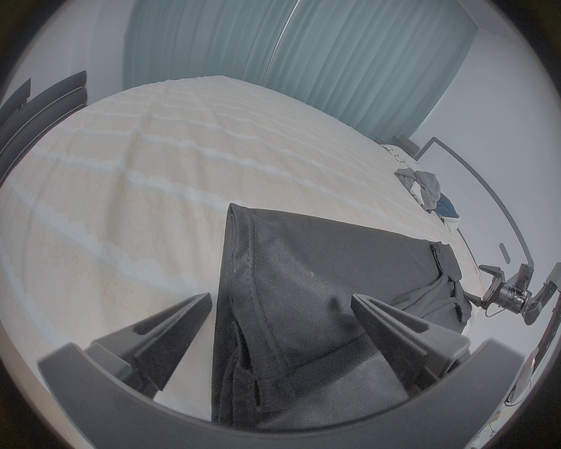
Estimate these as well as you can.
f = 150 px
Input: Is the separation between the point at [285, 283] and the camera under 200 mm?
Output: Yes.
Input: Say which is nearer to the lens: the point at [243, 286] or the point at [219, 163].
Output: Of the point at [243, 286] and the point at [219, 163], the one in front from the camera's view is the point at [243, 286].
Input: Would you say the point at [407, 230] is behind the point at [166, 307], depth-wise, from the camera's view?
Output: Yes.
Input: Which one is less deep in the scene, the point at [184, 223] or the point at [351, 101]?
Output: Of the point at [184, 223] and the point at [351, 101], the camera is closer to the point at [184, 223].
